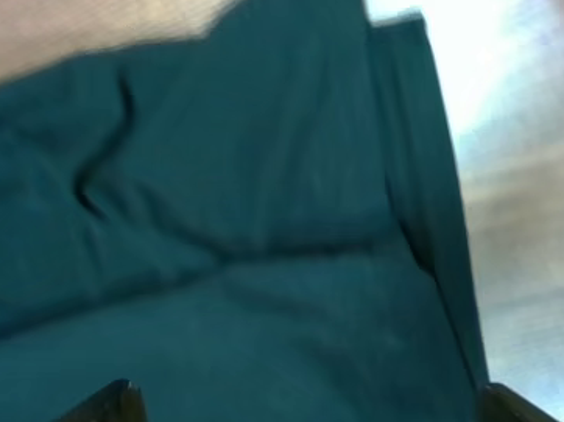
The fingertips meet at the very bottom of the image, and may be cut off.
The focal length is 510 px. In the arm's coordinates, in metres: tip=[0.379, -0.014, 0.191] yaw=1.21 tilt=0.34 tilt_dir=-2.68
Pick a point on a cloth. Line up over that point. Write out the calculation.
Cloth: at (165, 220)
Where the gripper would land: (396, 219)
Gap right in the image: about -0.145 m
Gap up in the image: about -0.009 m
Image right, in the arm's axes = (cos(yaw), sin(yaw)) = (cos(1.21), sin(1.21)) = (0.353, 0.936)
Image up, in the arm's axes = (-sin(yaw), cos(yaw)) = (-0.936, 0.353)
Move = gap right * image right + gap up * image up = -0.145 * (0.353, 0.936) + (-0.009) * (-0.936, 0.353) = (-0.043, -0.139) m
Goal = tip + move = (0.379, -0.014) + (-0.043, -0.139) = (0.336, -0.153) m
Distance to move = sqrt((-0.043)^2 + (-0.139)^2) = 0.145 m
Lined up already (within 0.02 m)? 0.145 >= 0.02, so no
